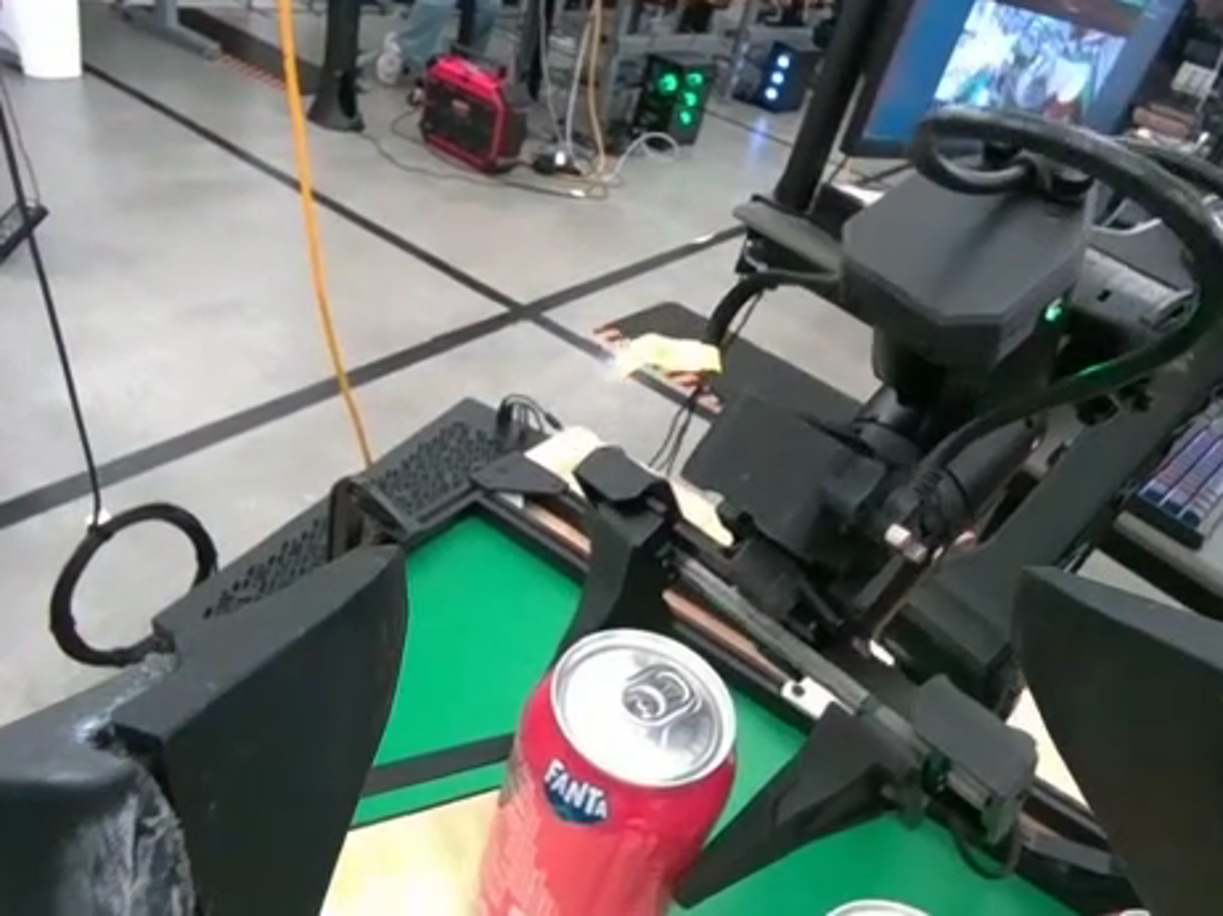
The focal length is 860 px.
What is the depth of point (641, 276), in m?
3.32
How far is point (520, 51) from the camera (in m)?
3.94
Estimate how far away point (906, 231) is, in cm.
24.0
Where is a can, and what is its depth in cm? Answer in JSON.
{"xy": [623, 766], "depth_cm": 22.0}
